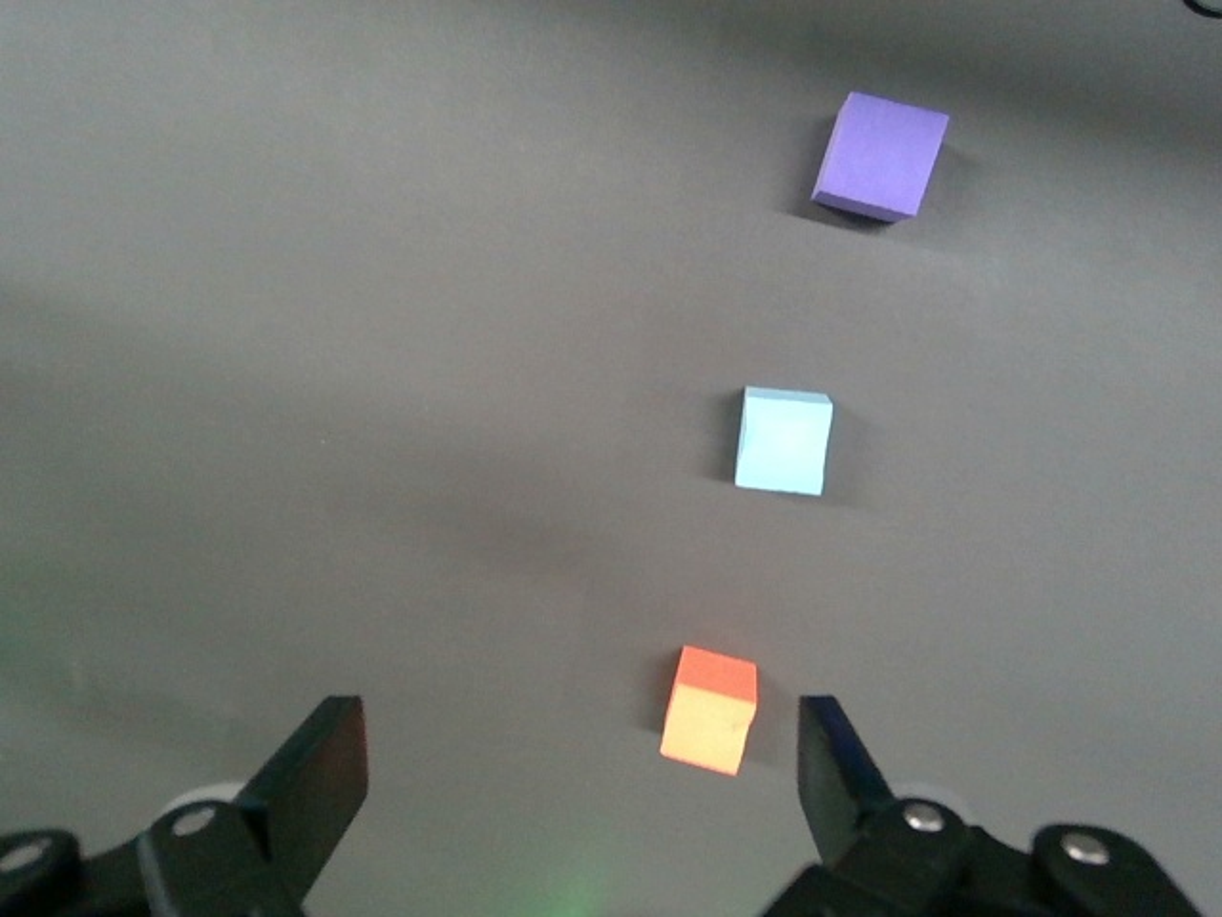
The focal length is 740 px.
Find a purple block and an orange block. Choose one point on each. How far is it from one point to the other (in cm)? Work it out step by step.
Purple block: pixel (884, 144), depth ≈ 45.0 cm
Orange block: pixel (711, 711), depth ≈ 54.7 cm
Difference in the image plane ≈ 39.1 cm
Depth difference = 54.7 - 45.0 = 9.7 cm
Total distance = √(difference in the image plane² + depth difference²) = √(39.1² + 9.7²) = 40.3 cm
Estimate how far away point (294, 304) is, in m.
0.586
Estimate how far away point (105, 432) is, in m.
0.637
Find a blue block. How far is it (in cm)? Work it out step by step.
Pixel: (787, 425)
Edges: (778, 489), (790, 393)
Size in the image = √((790 - 778)² + (489 - 393)²) = 97 px
Real size ≈ 6.6 cm
Distance = focal length · real size / size in the image = 740 · 6.6 / 97 = 50.4 cm
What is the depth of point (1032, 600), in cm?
54.9
